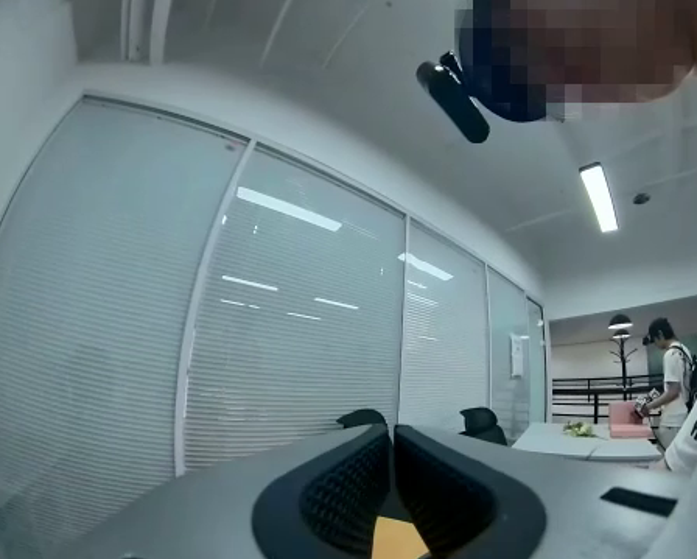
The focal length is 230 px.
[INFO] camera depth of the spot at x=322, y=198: 135.2 cm
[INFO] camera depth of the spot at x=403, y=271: 151.6 cm
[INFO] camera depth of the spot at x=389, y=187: 167.0 cm
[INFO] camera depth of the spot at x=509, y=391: 187.6 cm
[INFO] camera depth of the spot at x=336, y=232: 133.6 cm
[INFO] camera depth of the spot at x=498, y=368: 185.0 cm
